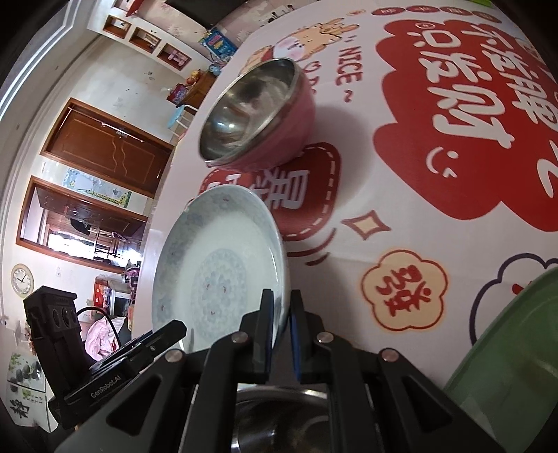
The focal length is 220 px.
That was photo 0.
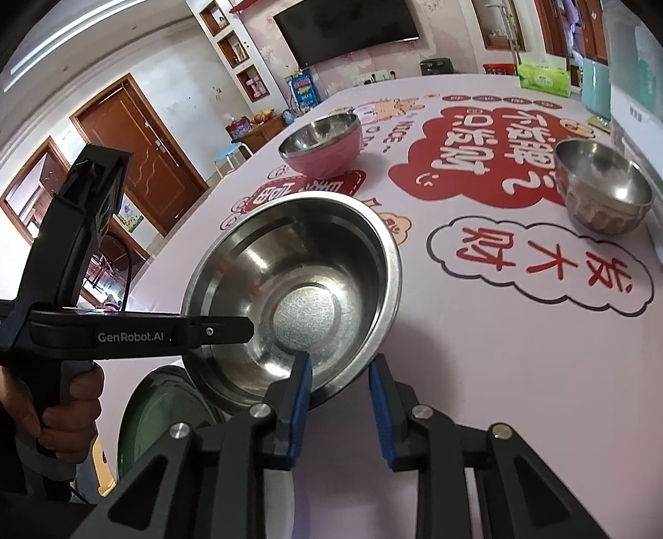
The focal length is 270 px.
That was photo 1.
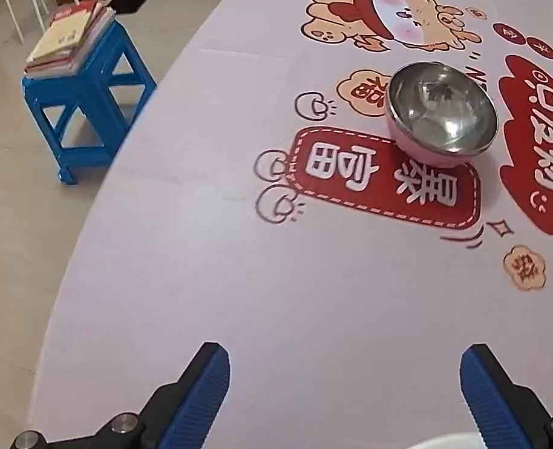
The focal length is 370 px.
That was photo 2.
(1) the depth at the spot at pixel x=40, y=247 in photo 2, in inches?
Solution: I'd estimate 47.1 inches.
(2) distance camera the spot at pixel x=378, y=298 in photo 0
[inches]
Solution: It's about 4.8 inches away.
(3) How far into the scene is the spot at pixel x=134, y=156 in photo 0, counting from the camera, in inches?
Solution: That's 102.1 inches.
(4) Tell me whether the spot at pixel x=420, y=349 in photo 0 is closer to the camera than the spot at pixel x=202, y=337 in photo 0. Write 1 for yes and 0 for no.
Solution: 1
